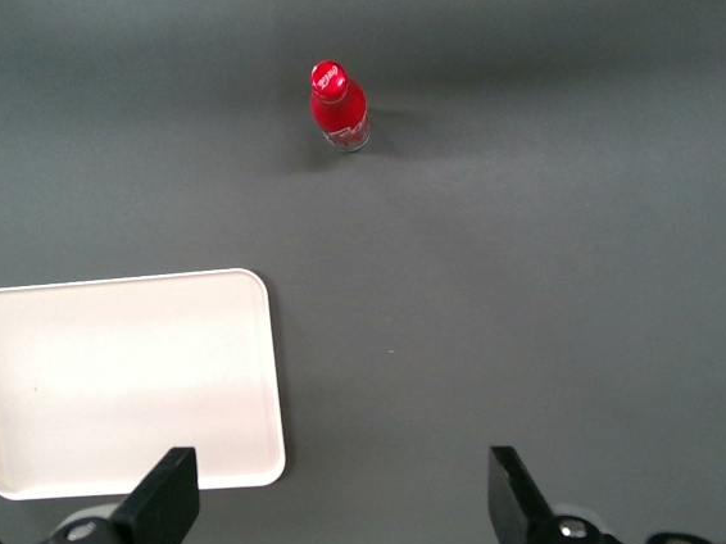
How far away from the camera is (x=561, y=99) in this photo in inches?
22.09

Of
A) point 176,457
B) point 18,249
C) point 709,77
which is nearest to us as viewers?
point 176,457

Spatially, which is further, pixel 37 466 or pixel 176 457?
pixel 37 466

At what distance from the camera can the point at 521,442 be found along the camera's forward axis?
1.916 ft

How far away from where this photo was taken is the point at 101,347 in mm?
596

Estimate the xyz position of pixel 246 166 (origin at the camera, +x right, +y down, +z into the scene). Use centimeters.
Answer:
(-13.5, -12.3, 57.9)

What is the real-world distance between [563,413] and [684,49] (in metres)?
0.438

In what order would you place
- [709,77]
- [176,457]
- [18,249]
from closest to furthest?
[176,457] < [709,77] < [18,249]

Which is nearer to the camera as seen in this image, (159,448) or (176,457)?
(176,457)

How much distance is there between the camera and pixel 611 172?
56.4 cm

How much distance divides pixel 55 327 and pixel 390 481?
44.7 cm

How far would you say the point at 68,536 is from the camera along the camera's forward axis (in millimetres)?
95

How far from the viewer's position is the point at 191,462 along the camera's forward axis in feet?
0.457

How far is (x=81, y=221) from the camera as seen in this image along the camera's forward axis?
23.21 inches

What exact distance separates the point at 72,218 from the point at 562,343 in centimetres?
59.9

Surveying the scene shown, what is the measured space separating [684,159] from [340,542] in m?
0.610

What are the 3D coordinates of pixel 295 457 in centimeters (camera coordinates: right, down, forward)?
(-8.2, 22.6, 59.5)

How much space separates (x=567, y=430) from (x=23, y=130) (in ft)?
2.417

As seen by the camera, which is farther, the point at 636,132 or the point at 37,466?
the point at 37,466

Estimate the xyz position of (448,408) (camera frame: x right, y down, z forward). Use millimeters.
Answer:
(102, 164, 585)

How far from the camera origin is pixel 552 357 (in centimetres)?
57.7

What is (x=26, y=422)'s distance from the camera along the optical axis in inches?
23.82

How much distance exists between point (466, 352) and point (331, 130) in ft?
0.972
